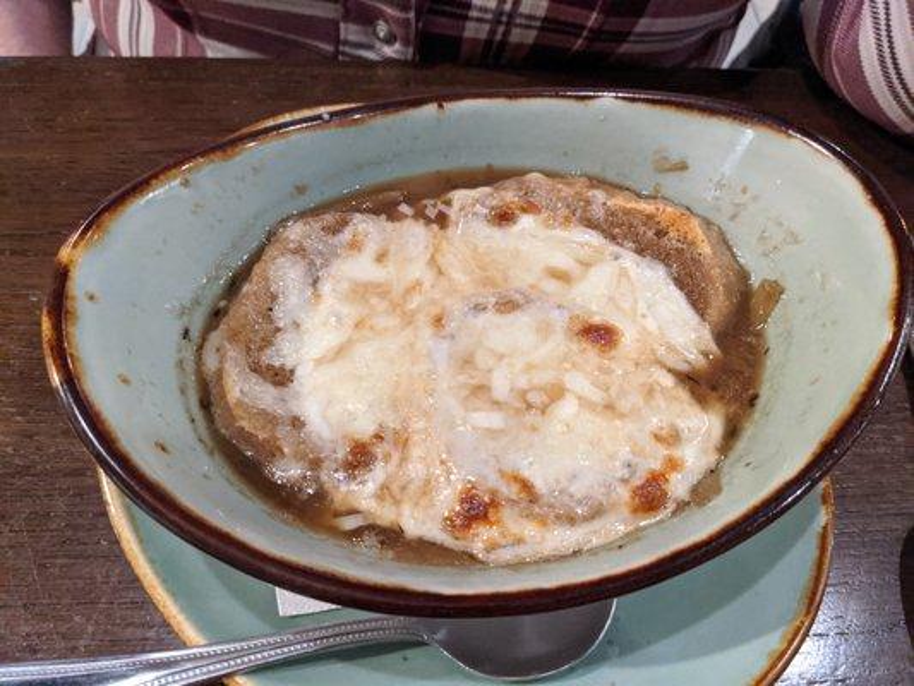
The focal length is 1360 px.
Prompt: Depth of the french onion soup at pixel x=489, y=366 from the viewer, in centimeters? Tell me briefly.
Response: Somewhere near 30.0 centimetres.

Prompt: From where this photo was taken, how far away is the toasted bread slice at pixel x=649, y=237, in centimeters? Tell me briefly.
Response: Looks like 33.2 centimetres.

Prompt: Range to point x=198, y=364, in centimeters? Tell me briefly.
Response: 31.9 centimetres from the camera.

